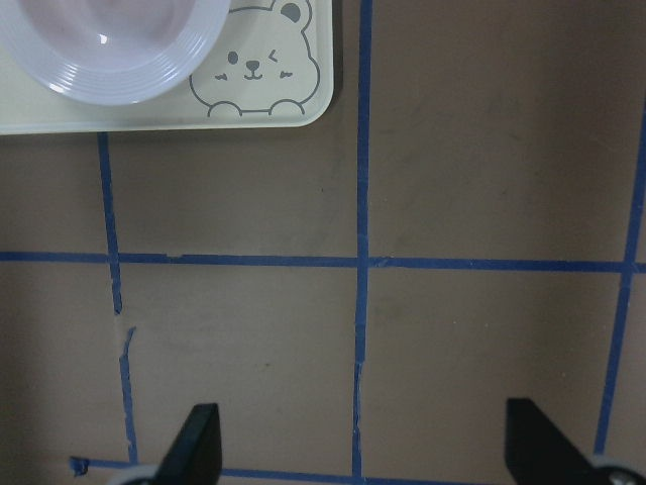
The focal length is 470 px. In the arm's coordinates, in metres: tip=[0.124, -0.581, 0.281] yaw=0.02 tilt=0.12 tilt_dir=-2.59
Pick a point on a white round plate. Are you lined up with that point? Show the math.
White round plate: at (111, 53)
Going straight down, the gripper lands at: (371, 257)
Gap right in the picture ≈ -0.230 m
Gap up in the picture ≈ 0.189 m
Picture right, in the arm's axes = (cos(yaw), sin(yaw)) = (cos(0.02), sin(0.02)) = (1.000, 0.020)
Picture up, in the arm's axes = (-sin(yaw), cos(yaw)) = (-0.020, 1.000)
Move = gap right × picture right + gap up × picture up = -0.230 × (1.000, 0.020) + 0.189 × (-0.020, 1.000) = (-0.234, 0.184) m
Target = tip + move = (0.124, -0.581) + (-0.234, 0.184) = (-0.110, -0.397) m
Distance to move = √((-0.234)² + 0.184²) = 0.298 m
Lined up (within 0.02 m)? 0.298 ≥ 0.02, so no
